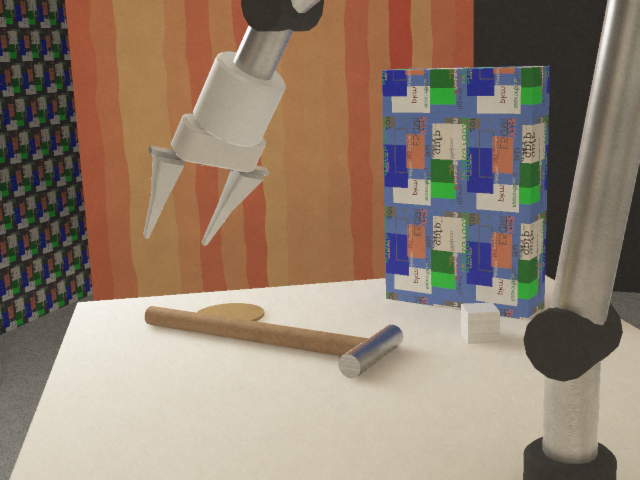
From the lens, the cube @ (480, 323) is about 0.986 m away.
Of the spot at (243, 59) and the hammer @ (285, 336), the one with the larger depth is the hammer @ (285, 336).
By my estimate, the box @ (466, 186) is 1.079 m from the camera.
Of the spot at (370, 204) and the spot at (25, 319), the more remote from the camera is the spot at (25, 319).
